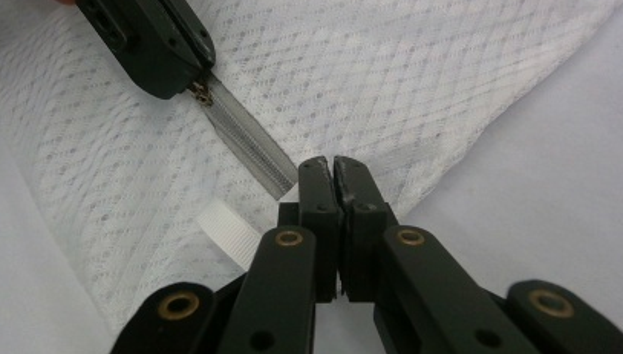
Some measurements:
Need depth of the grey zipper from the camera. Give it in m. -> The grey zipper has a depth from the camera of 0.129 metres.
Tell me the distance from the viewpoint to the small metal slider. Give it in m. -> From where the picture was taken, the small metal slider is about 0.137 metres away.
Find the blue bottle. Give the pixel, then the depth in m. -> This image doesn't seem to have a blue bottle in it.
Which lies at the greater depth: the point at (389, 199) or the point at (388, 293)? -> When the point at (389, 199) and the point at (388, 293) are compared by camera distance, the farther is the point at (389, 199).
